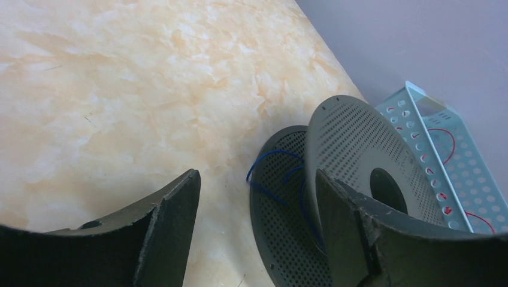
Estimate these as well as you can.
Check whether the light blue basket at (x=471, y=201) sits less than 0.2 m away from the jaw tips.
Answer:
no
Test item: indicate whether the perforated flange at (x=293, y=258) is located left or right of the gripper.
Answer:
right
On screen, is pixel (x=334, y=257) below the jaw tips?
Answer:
yes
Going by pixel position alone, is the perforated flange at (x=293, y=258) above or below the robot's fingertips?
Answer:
below
